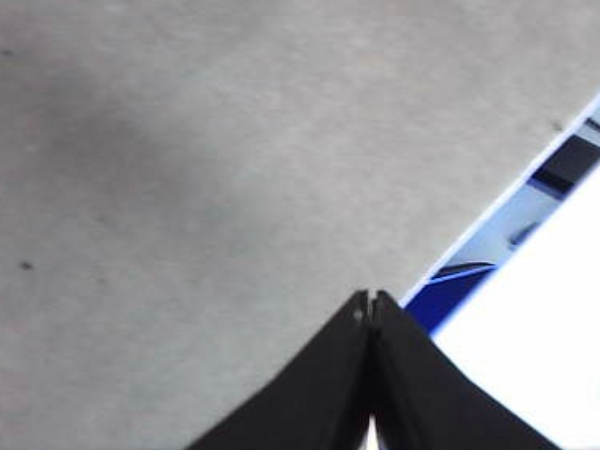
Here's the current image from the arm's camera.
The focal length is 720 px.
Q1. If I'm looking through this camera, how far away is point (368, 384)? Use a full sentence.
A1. Relative to the camera, point (368, 384) sits at a depth of 11.6 centimeters.

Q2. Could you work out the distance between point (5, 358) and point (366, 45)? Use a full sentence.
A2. Measured point to point, point (5, 358) and point (366, 45) are 26.4 centimeters apart.

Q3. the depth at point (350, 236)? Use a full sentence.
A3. The distance from the camera to point (350, 236) is 41.4 centimeters.

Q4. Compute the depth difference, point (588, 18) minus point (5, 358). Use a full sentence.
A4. Depth-wise, point (588, 18) exceeds point (5, 358) by 8.3 centimeters.

